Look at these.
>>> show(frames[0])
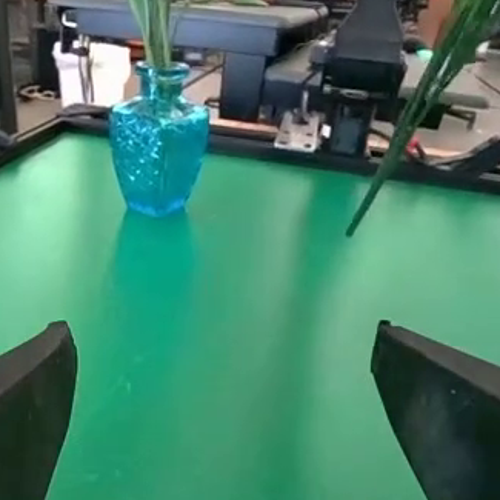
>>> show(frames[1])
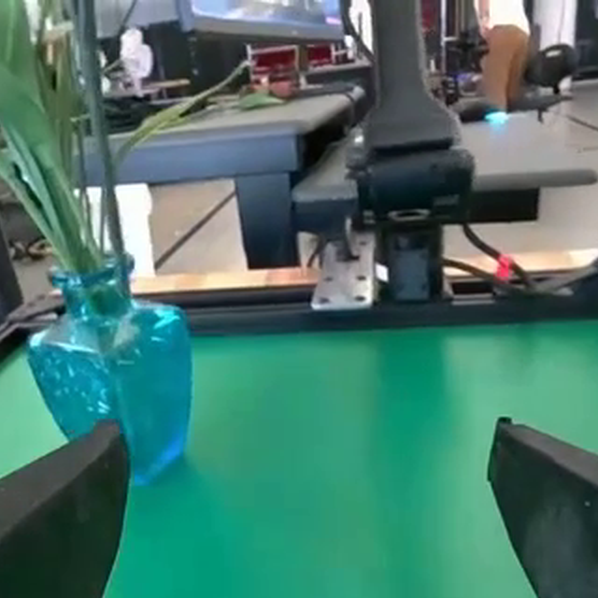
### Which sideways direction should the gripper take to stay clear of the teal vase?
right

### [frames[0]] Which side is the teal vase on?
left

